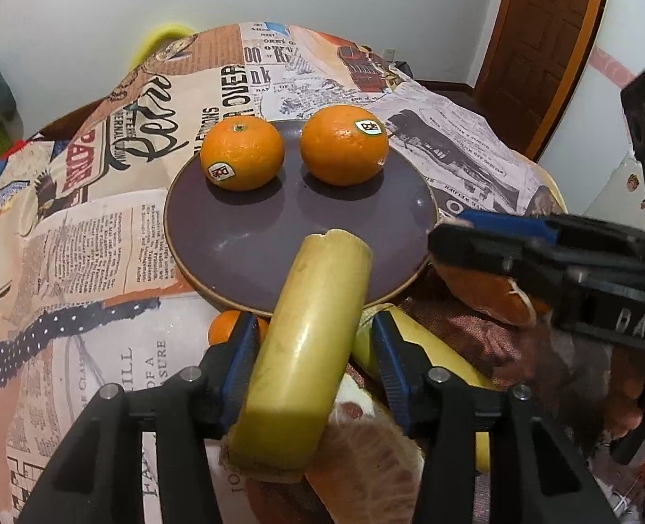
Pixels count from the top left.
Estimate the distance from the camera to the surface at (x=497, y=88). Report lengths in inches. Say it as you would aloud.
sixty-two inches

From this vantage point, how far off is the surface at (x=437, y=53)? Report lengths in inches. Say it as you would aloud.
sixty inches

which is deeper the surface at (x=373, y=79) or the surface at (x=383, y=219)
the surface at (x=373, y=79)

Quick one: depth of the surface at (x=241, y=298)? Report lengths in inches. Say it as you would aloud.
six inches

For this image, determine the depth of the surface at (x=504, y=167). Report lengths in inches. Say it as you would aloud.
twelve inches

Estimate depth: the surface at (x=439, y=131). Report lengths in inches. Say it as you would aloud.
twelve inches

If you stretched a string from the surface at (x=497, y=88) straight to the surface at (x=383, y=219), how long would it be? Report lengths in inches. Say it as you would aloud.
eighty-eight inches

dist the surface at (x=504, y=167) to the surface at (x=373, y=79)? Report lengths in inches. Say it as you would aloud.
ten inches

